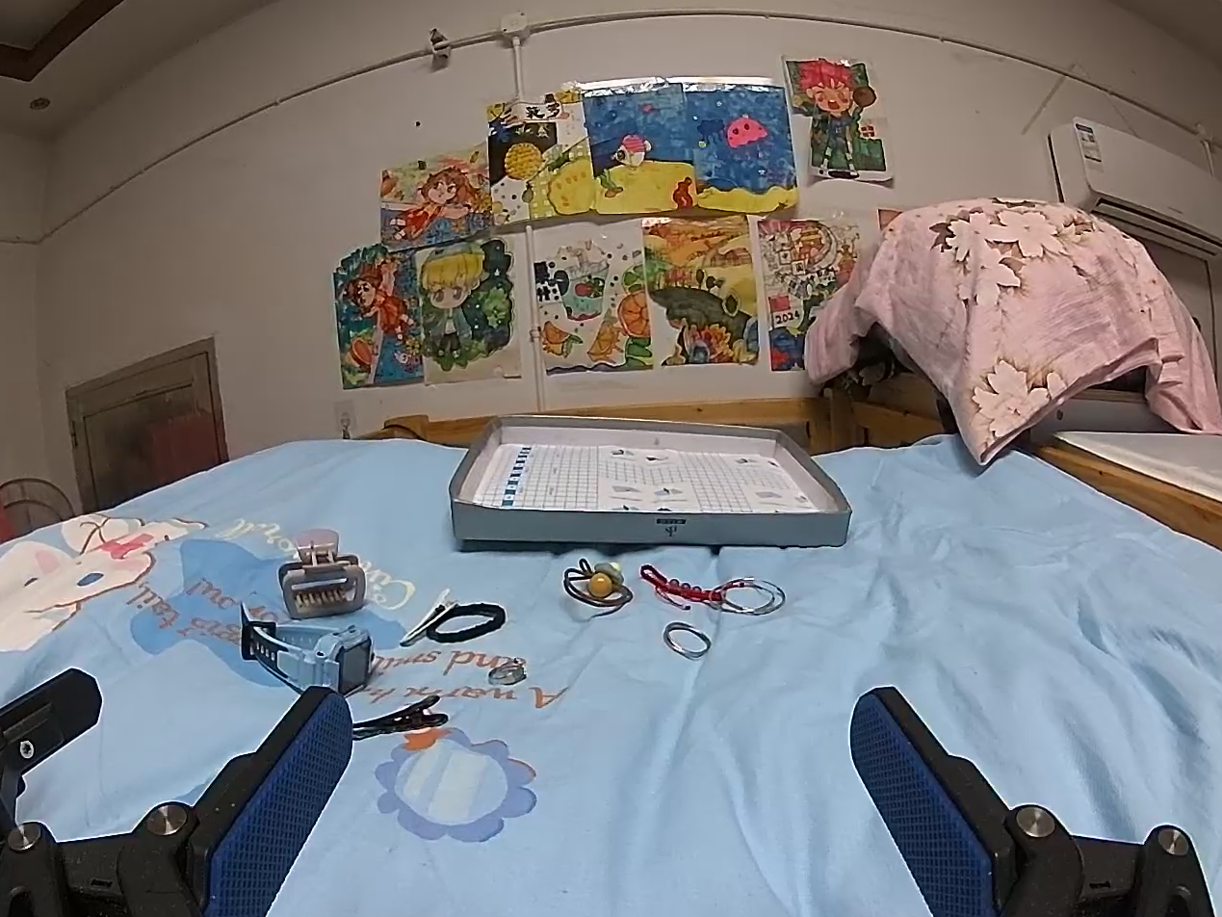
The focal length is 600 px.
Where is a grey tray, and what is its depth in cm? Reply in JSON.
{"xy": [476, 519], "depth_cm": 48.5}
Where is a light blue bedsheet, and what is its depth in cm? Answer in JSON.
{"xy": [647, 906], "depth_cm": 15.6}
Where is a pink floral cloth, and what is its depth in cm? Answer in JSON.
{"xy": [1022, 306], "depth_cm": 52.2}
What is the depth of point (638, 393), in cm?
139.3
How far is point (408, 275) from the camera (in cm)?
136.9
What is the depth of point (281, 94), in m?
1.239
